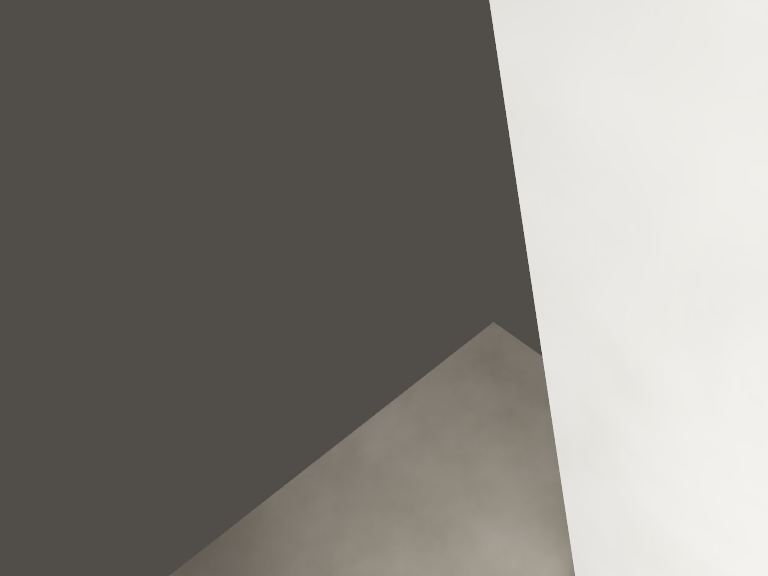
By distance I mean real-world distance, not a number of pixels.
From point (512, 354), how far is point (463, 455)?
30.5 centimetres

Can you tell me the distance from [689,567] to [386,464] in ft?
2.69

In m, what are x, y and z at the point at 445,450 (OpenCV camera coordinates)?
(0.141, 0.373, 1.505)

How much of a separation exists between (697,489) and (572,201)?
33.7 centimetres

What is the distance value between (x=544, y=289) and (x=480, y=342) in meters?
1.04

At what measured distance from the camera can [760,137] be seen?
37.4 centimetres

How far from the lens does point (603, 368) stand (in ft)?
2.22

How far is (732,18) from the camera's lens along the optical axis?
13.66 inches

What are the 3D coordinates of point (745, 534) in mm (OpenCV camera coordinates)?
(352, 240, 638)

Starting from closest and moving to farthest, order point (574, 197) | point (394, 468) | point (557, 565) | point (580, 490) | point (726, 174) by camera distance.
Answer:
point (726, 174) → point (574, 197) → point (580, 490) → point (557, 565) → point (394, 468)

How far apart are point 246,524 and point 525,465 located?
2.123 feet

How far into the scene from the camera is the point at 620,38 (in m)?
0.41

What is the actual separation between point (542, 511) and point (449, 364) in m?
0.45

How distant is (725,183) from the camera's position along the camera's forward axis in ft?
1.35

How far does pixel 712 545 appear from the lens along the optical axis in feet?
2.32

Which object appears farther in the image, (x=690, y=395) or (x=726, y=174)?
(x=690, y=395)

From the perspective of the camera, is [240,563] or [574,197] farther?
[240,563]

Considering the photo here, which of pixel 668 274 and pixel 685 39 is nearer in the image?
pixel 685 39

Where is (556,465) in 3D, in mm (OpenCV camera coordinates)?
(371, 381, 1409)

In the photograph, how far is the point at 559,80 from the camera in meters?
0.48

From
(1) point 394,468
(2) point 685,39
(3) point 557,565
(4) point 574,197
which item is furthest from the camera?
(1) point 394,468

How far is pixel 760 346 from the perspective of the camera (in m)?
0.47

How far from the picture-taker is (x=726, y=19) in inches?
13.78
